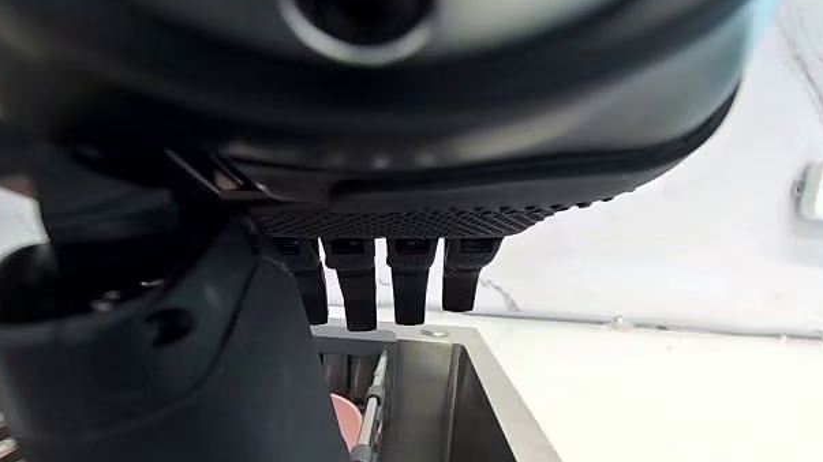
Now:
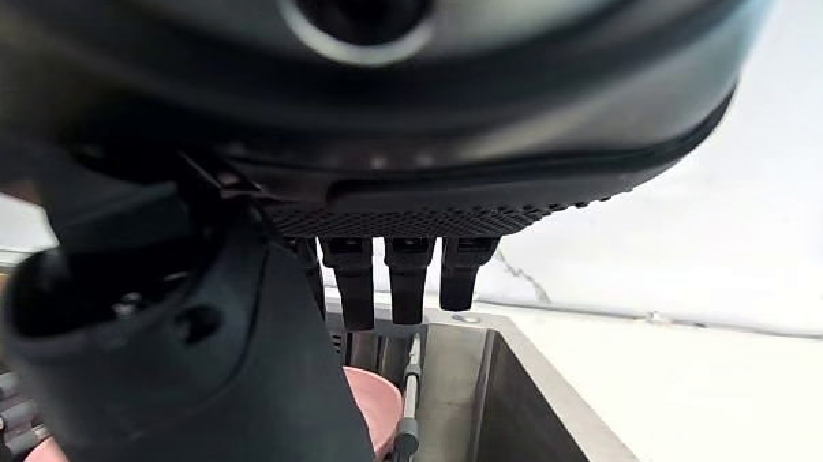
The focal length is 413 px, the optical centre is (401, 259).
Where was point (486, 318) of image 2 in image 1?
[454, 331]
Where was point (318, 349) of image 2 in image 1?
on the gripper
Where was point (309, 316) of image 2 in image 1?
on the gripper
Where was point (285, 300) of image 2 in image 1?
on the gripper
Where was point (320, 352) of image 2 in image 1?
on the gripper
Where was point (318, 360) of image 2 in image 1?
on the gripper
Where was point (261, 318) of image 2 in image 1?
on the gripper
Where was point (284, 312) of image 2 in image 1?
on the gripper
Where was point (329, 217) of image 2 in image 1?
on the gripper
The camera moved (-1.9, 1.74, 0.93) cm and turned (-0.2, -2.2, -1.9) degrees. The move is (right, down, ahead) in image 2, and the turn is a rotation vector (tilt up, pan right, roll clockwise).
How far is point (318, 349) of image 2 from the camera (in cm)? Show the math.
Same point in image 1: it moves with the camera, so can't triangulate
Estimated depth: about 7.4 cm
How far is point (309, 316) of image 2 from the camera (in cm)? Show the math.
Same point in image 1: it moves with the camera, so can't triangulate
Estimated depth: about 7.3 cm
